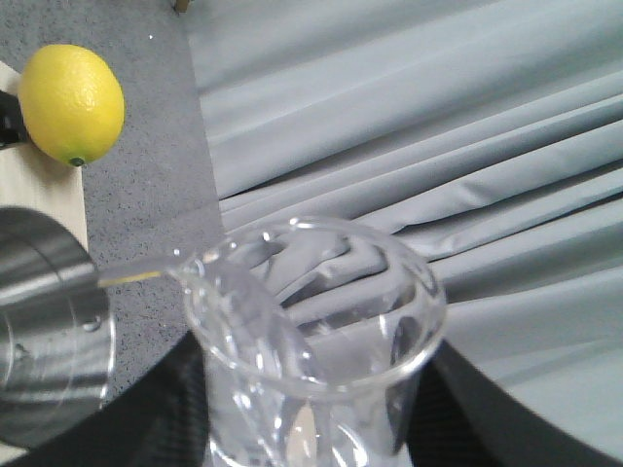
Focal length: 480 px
[request] What distance is the spot at 359,360 from the camera at? No need to be exact. Spell it out.
[reply] eleven centimetres
[request] What distance is the spot at 376,78 from the camera at? No need to be exact. Spell it out.
[reply] seventy-one centimetres
[request] What distance is the spot at 284,322 from the camera at? No need to be exact. Spell it out.
[reply] ten centimetres
[request] What distance is the spot at 549,103 from the camera at? No need to be exact. Spell it out.
[reply] sixty-two centimetres
[request] What distance is the spot at 516,19 from the camera at? No need to be exact. Spell it out.
[reply] sixty-nine centimetres
[request] What distance is the spot at 295,335 from the camera at? No need to be exact. Spell it out.
[reply] eleven centimetres
[request] how far between the spot at 191,237 and the spot at 516,19
No need to be exact. Spell it out.
[reply] fifty-five centimetres
[request] Range to the spot at 191,237? No need to be exact. Spell it out.
[reply] fifty-nine centimetres
